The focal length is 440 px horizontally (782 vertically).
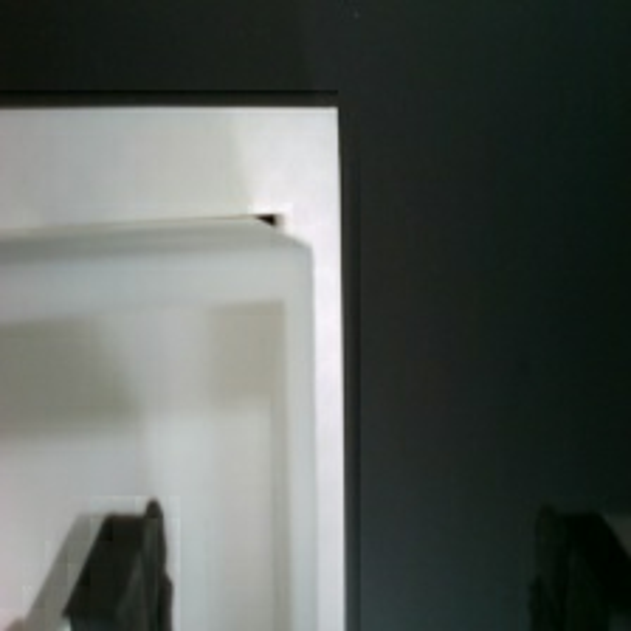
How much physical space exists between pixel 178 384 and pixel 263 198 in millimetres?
56

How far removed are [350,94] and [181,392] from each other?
96 millimetres

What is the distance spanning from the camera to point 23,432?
6.50 inches

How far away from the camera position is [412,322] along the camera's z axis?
0.651 feet

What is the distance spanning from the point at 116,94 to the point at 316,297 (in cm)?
8.5

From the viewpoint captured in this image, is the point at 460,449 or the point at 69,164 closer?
the point at 69,164

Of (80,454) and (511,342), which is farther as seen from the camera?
(511,342)

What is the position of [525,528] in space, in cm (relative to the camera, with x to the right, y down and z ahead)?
(10.2, 6.1, 22.2)

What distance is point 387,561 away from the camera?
0.677 ft

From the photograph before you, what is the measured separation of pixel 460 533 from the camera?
0.704ft

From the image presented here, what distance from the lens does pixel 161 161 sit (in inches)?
5.61

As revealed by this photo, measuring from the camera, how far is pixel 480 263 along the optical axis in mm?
204

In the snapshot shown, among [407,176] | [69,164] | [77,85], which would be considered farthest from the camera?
[407,176]

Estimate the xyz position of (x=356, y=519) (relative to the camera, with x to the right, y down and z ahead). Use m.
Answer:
(0.016, 0.053, 0.199)

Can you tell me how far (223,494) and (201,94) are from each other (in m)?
0.09

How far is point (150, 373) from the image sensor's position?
0.17 metres

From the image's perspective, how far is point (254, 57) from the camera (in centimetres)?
17.3

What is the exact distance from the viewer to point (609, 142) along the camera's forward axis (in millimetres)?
216

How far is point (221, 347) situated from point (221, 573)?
0.05m

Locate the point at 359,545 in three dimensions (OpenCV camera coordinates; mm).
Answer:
(18, 60, 201)

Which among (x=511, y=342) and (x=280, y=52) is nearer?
(x=280, y=52)

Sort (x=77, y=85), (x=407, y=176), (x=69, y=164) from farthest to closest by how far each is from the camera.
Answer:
1. (x=407, y=176)
2. (x=77, y=85)
3. (x=69, y=164)

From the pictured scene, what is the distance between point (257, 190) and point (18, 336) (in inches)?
3.65
